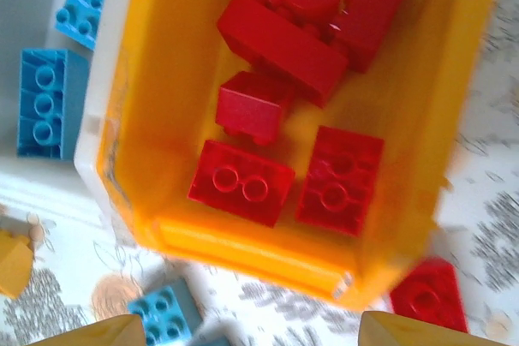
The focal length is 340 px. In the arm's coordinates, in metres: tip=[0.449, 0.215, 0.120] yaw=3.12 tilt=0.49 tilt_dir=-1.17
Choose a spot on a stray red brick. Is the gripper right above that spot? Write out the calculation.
Stray red brick: pixel (429, 294)
Spot straight below the gripper: (279, 277)
Offset right in the picture ~ 0.071 m
Offset up in the picture ~ -0.011 m
Picture right, in the arm's axes = (cos(yaw), sin(yaw)) = (cos(3.12), sin(3.12)) = (-1.000, 0.022)
Picture up, in the arm's axes = (-sin(yaw), cos(yaw)) = (-0.022, -1.000)
Move = offset right * picture right + offset up * picture up = 0.071 * (-1.000, 0.022) + (-0.011) * (-0.022, -1.000) = (-0.071, 0.013) m
Goal = tip + move = (0.449, 0.215) + (-0.071, 0.013) = (0.378, 0.228) m
Distance to move = sqrt((-0.071)**2 + 0.013**2) = 0.072 m
Lined up (within 0.02 m)? 0.072 >= 0.02, so no
